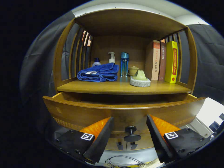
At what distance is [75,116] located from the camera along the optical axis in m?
0.14

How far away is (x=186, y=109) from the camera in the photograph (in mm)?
109

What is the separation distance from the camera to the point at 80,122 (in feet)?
0.47

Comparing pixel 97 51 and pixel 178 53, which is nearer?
pixel 178 53

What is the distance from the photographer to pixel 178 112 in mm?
114

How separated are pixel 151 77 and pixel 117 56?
302 millimetres

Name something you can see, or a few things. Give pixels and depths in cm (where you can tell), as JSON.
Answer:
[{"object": "small lidded pot", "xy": [133, 70], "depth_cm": 46.5}, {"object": "wooden countertop", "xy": [117, 87], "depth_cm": 24.8}, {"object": "dark round knob", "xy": [130, 134]}, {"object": "pump bottle", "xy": [111, 57], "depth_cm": 50.9}, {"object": "blue bottle", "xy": [124, 60], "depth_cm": 47.9}, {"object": "folded blue towel", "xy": [98, 73], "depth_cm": 31.5}]

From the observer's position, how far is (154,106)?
0.12 metres

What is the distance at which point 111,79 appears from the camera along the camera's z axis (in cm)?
33.6

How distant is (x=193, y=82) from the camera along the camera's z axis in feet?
0.56

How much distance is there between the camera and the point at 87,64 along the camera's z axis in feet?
1.74

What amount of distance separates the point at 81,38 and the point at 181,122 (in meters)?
0.61

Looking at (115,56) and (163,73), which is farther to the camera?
(115,56)

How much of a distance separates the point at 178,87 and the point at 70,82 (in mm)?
487

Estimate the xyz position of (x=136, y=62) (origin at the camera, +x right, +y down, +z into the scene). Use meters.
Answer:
(0.175, -0.183, 0.529)

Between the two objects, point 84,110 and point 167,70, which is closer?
point 84,110

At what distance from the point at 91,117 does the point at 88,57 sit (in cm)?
49.5

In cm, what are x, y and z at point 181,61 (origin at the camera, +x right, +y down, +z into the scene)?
(34.5, -14.2, 25.3)
